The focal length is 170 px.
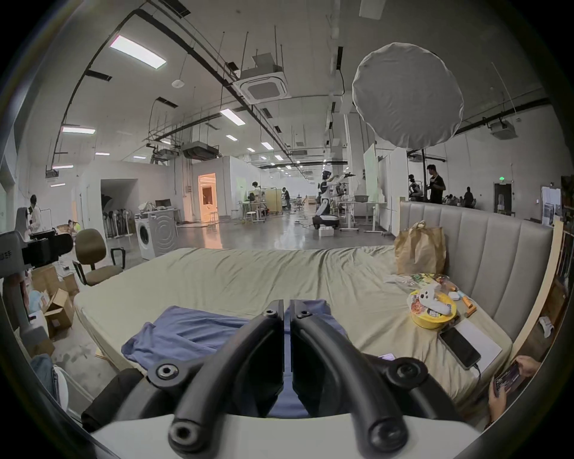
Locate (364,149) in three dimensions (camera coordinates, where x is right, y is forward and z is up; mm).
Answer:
(2845, 5411, 2970)

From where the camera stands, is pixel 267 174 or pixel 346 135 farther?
pixel 267 174

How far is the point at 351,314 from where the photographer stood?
20.08 inches

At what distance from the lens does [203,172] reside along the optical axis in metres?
7.175

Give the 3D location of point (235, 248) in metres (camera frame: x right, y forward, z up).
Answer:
(-1.036, 3.275, -0.372)

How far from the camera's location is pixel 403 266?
0.698 m

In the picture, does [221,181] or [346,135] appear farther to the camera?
[221,181]

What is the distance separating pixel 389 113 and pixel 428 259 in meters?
1.032

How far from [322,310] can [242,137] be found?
28.484ft

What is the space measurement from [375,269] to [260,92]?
12.834 ft

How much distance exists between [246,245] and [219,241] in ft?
2.739

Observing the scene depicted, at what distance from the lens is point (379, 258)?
0.968 m

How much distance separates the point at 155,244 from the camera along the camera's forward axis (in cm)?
224.8

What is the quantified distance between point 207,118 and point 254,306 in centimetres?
589.5

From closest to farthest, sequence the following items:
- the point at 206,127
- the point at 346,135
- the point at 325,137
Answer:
the point at 346,135 → the point at 206,127 → the point at 325,137

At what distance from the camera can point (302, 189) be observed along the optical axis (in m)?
7.856

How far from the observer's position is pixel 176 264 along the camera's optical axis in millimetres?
1024

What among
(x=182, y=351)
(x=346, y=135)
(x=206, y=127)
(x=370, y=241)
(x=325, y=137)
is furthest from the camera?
(x=325, y=137)

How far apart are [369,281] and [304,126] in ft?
29.174

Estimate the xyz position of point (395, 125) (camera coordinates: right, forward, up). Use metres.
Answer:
(0.810, 0.945, 0.780)

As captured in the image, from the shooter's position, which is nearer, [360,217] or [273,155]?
[360,217]

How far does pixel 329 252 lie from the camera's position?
1.187 metres

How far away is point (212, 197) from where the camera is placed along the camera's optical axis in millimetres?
7501
